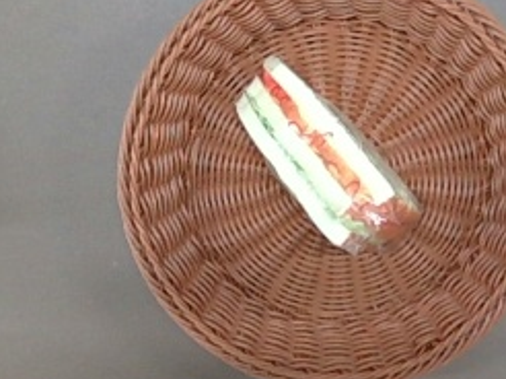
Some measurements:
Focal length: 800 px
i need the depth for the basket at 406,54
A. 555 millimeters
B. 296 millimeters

A

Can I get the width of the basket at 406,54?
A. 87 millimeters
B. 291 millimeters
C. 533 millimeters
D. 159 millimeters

B

